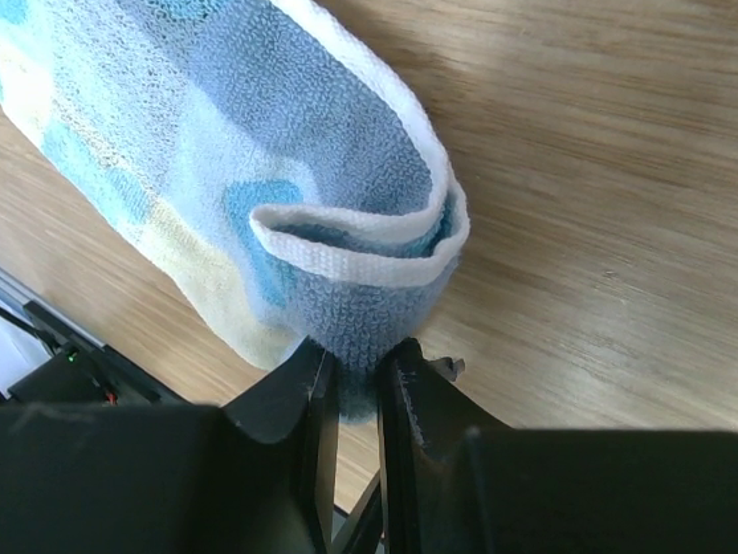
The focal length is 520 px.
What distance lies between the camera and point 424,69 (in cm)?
11.7

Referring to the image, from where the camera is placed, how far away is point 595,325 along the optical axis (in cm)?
13.1

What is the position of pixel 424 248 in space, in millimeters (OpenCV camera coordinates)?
(13, -6, 117)

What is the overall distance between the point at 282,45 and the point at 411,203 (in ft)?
0.17

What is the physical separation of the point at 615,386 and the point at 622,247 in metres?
0.04

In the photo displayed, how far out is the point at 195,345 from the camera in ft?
1.02

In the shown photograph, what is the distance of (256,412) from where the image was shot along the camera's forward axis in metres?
0.08

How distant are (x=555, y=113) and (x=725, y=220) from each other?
39 millimetres

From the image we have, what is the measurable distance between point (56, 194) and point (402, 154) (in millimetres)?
264

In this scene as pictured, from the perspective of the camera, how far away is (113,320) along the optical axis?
384mm

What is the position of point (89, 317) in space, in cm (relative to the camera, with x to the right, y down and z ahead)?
(-22.8, 3.3, 42.0)

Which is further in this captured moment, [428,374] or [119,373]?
[119,373]

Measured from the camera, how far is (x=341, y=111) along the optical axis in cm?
12.6

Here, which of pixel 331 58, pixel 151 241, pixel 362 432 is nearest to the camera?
pixel 331 58

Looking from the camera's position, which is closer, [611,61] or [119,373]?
[611,61]

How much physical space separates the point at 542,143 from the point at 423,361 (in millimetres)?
53

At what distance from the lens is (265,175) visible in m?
0.15

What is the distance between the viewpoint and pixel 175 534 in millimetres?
31

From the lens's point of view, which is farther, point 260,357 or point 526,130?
point 260,357

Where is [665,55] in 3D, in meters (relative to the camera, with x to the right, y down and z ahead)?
(0.052, -0.039, 0.089)

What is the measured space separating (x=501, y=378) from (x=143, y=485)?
5.73 inches

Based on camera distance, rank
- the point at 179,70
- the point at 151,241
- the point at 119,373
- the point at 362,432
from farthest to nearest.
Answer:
the point at 119,373 > the point at 362,432 > the point at 151,241 > the point at 179,70

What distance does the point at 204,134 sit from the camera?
0.16m
